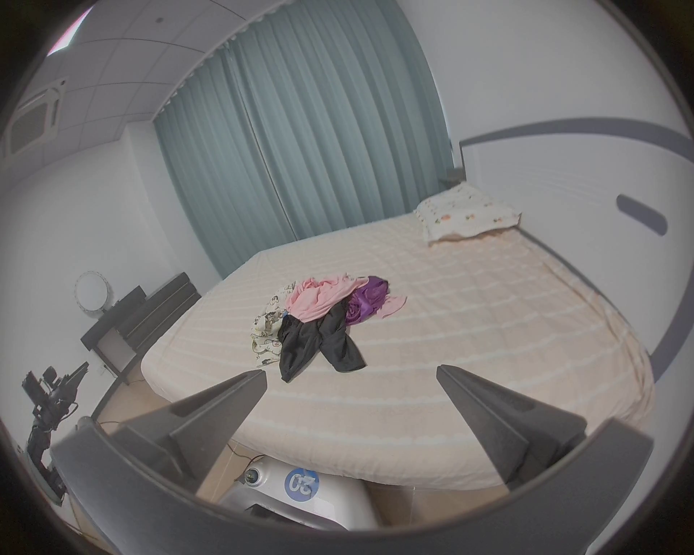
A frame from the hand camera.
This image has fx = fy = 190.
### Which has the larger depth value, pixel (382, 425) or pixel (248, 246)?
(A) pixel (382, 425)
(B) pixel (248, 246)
(B)

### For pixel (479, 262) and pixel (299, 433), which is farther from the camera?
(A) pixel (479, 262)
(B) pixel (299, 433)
(A)

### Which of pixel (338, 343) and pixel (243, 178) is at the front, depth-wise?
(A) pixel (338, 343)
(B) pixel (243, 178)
(A)

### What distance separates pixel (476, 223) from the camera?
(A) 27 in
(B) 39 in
(A)

